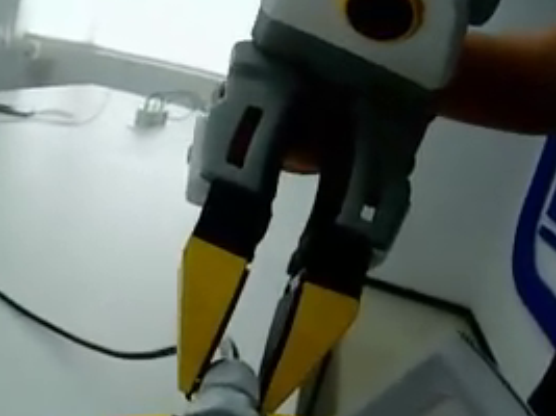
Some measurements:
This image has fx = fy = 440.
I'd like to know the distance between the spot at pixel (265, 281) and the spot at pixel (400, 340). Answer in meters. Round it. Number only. 1.79
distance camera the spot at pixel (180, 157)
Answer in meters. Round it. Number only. 1.13
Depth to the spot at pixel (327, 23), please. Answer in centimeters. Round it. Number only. 15
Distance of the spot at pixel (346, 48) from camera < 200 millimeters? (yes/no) Yes.
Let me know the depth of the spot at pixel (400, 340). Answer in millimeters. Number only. 2160
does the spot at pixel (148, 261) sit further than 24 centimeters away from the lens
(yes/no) Yes.
